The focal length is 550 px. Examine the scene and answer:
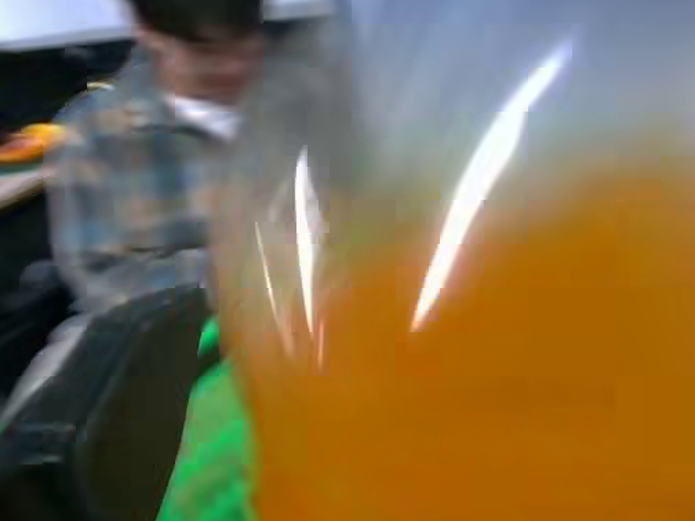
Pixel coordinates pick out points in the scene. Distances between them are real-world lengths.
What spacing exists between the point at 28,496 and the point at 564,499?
4.11 inches

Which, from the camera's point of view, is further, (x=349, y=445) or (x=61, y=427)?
(x=349, y=445)

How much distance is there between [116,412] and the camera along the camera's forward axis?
0.07 metres

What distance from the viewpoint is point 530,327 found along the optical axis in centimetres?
15.4

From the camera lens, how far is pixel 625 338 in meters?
0.15

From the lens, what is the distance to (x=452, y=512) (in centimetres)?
11.5

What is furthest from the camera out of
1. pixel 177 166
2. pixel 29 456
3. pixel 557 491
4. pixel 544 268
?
pixel 177 166

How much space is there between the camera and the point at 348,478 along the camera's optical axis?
0.12 meters

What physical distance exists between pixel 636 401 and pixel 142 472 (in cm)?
11.3

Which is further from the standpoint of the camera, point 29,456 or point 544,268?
point 544,268

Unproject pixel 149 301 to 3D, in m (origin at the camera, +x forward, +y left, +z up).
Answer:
(0.088, 0.032, -0.007)

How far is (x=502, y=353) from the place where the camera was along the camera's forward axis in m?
0.14

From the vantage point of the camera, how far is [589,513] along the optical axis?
11.6 centimetres

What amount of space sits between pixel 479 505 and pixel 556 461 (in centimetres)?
2.0

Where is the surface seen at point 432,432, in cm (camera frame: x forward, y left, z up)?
(12.2, -1.9, -3.9)

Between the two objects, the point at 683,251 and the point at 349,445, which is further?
the point at 683,251

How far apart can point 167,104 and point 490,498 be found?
0.82m

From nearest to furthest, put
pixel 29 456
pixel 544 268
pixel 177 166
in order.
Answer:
1. pixel 29 456
2. pixel 544 268
3. pixel 177 166

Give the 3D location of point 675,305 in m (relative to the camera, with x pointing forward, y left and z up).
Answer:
(0.158, -0.097, -0.013)

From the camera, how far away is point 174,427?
10.0cm

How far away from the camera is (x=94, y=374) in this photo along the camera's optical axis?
70mm

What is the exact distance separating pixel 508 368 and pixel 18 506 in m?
0.11
